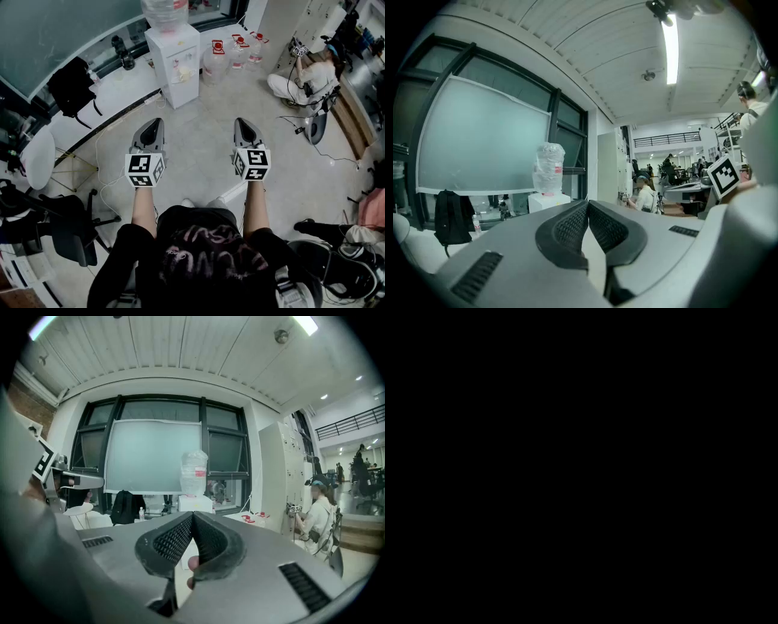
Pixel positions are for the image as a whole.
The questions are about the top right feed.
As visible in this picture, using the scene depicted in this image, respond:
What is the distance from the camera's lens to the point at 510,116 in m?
0.91

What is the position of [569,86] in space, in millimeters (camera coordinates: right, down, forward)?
(-339, -1302, 1469)

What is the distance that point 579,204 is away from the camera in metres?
0.09

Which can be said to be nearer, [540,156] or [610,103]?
[540,156]

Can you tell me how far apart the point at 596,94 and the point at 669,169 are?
3296 millimetres

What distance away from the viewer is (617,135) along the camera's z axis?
1.84 meters

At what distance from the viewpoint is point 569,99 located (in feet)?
5.95

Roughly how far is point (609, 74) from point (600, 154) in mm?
1670

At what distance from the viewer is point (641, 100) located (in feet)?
6.62

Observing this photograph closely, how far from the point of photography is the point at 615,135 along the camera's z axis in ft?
5.68

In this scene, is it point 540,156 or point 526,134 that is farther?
point 526,134

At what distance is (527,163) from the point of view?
1.09 metres

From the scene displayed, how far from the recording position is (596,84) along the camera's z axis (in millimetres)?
1702

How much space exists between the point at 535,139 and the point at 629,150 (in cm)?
618.8

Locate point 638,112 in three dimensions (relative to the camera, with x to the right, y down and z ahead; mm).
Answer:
(1668, -1368, 2529)

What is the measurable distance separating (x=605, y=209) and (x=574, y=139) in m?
1.95

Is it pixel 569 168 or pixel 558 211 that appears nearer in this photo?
pixel 558 211
